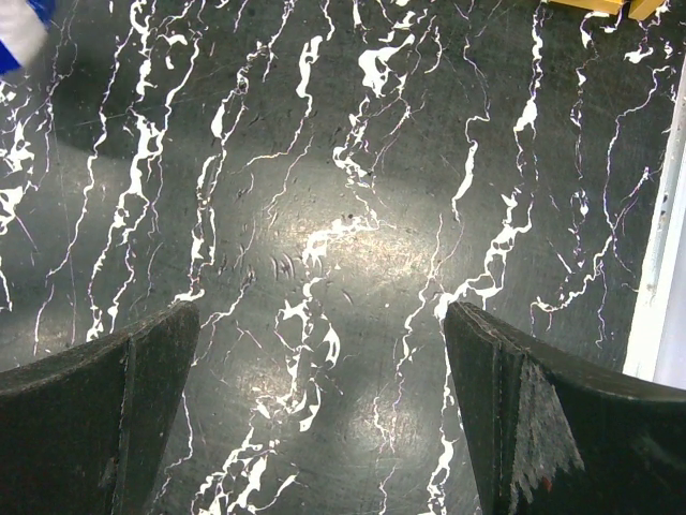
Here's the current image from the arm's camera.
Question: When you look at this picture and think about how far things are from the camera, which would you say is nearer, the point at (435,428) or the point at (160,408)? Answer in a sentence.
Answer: The point at (160,408) is nearer the lens.

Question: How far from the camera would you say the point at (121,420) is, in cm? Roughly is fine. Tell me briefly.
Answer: Maybe 9cm.

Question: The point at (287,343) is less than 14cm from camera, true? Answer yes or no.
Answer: no

